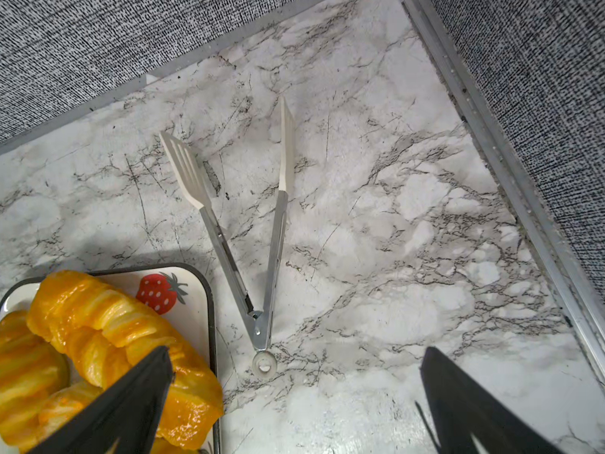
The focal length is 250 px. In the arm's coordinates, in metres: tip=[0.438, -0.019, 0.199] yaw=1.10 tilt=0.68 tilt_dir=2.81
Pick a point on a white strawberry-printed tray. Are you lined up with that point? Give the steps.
White strawberry-printed tray: pixel (211, 314)
Spot straight below the gripper: (315, 304)
Error right in the image ≈ -0.110 m
Error up in the image ≈ -0.010 m
Image right, in the arm's axes = (cos(yaw), sin(yaw)) = (cos(1.10), sin(1.10)) = (0.454, 0.891)
Image up, in the arm's axes = (-sin(yaw), cos(yaw)) = (-0.891, 0.454)
Move = error right × image right + error up × image up = -0.110 × (0.454, 0.891) + (-0.010) × (-0.891, 0.454) = (-0.041, -0.103) m
New position = tip + move = (0.438, -0.019) + (-0.041, -0.103) = (0.397, -0.122) m
Distance to move = √((-0.041)² + (-0.103)²) = 0.111 m
Lined up (within 0.02 m)? 0.111 ≥ 0.02, so no
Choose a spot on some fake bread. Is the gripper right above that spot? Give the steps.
Fake bread: pixel (103, 326)
Spot straight below the gripper: (315, 304)
Error right in the image ≈ -0.214 m
Error up in the image ≈ -0.019 m
Image right, in the arm's axes = (cos(yaw), sin(yaw)) = (cos(1.10), sin(1.10)) = (0.454, 0.891)
Image up, in the arm's axes = (-sin(yaw), cos(yaw)) = (-0.891, 0.454)
Move = error right × image right + error up × image up = -0.214 × (0.454, 0.891) + (-0.019) × (-0.891, 0.454) = (-0.080, -0.199) m
New position = tip + move = (0.438, -0.019) + (-0.080, -0.199) = (0.358, -0.218) m
Distance to move = √((-0.080)² + (-0.199)²) = 0.214 m
Lined up (within 0.02 m)? 0.214 ≥ 0.02, so no
